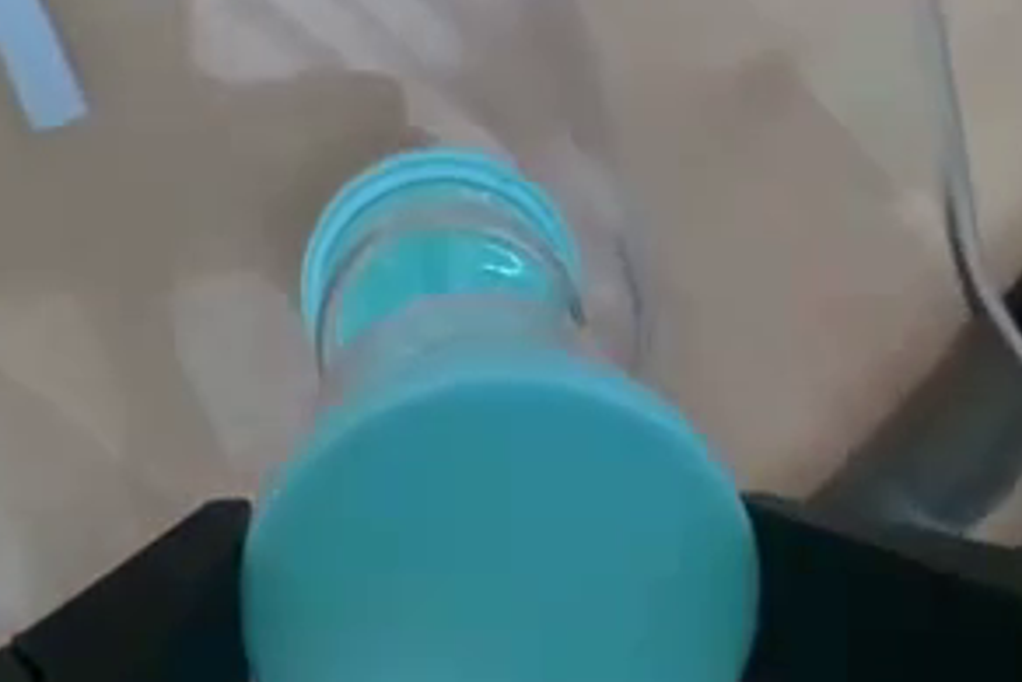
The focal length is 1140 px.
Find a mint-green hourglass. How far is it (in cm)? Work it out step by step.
Position in the image: (484, 557)
Opposite edges: (296, 451), (753, 542)
Apparent span = sqrt((753 - 296)**2 + (542 - 451)**2) = 466 px
Physical span ~ 3.6 cm
Distance from the camera = focal length * physical span / apparent span = 1140 * 3.6 / 466 = 8.8 cm
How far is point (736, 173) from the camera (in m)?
0.220
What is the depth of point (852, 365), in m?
0.239
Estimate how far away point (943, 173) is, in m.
0.231
